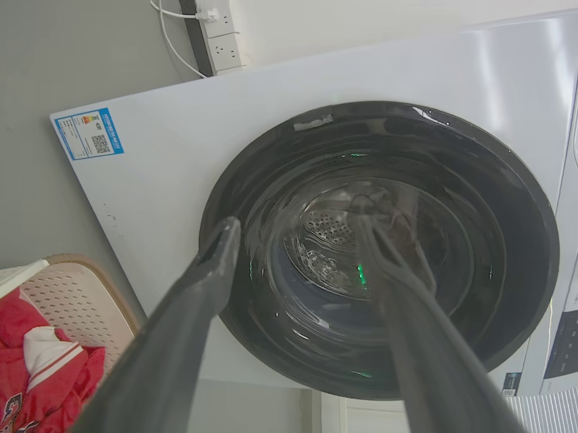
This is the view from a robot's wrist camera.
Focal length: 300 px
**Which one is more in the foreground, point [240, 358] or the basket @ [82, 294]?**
The basket @ [82, 294].

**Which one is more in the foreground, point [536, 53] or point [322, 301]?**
Point [536, 53].

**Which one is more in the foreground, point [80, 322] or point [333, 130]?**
Point [333, 130].

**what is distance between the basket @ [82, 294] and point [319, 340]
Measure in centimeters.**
37.4 cm.

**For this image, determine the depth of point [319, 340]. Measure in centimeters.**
53.1 cm.

